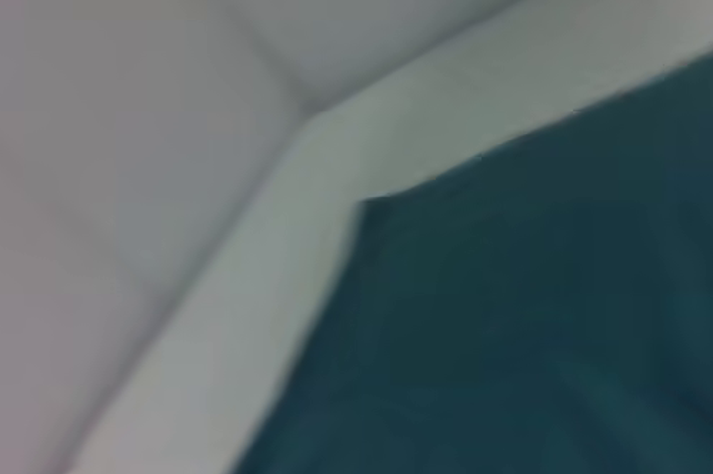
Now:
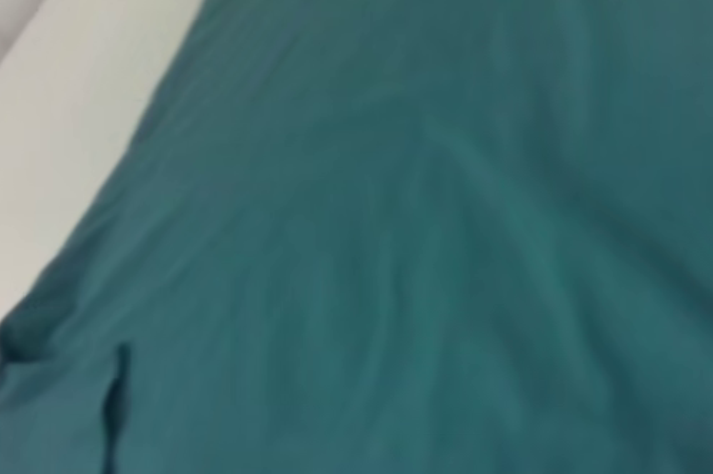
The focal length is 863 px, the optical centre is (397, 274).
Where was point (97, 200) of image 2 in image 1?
[250, 444]
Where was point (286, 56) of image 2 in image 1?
[419, 302]
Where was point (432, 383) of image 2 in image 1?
out of view
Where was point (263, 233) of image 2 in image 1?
[404, 466]
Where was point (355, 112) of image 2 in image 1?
[485, 347]
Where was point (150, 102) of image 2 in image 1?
[297, 351]
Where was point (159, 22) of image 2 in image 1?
[304, 282]
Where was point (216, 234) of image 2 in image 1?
[360, 470]
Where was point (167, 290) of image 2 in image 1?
out of view
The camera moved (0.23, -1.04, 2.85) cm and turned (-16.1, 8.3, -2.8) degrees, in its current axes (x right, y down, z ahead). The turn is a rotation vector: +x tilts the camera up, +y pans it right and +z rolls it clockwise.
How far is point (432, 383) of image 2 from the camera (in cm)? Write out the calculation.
Match in image 1: out of view, so can't triangulate
Depth ≈ 34.6 cm
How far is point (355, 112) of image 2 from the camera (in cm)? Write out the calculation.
Match in image 1: (485, 347)
Lens distortion: small
Corrected for the turn = (485, 347) rotated by (16.1, -8.3, 2.8) degrees = (362, 103)
Shift in y = 103 - 112 = -9 px, too small to triangulate
Depth ≈ 48.9 cm
